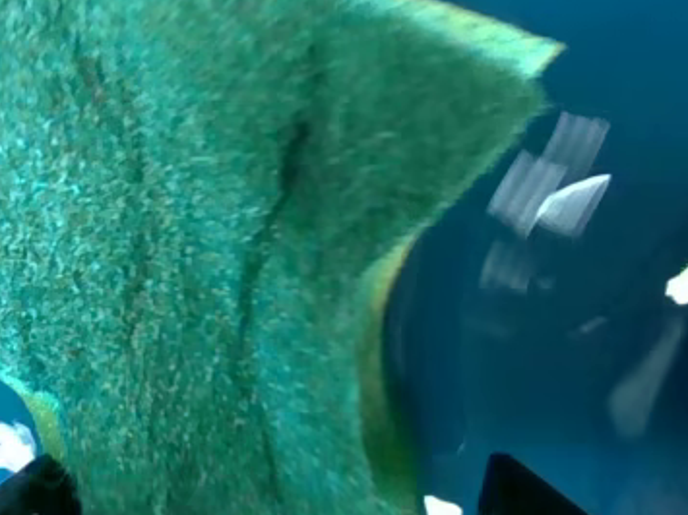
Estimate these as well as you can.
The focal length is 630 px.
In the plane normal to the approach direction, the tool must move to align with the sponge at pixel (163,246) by 1.2 centimeters to the left and 4.2 centimeters up.
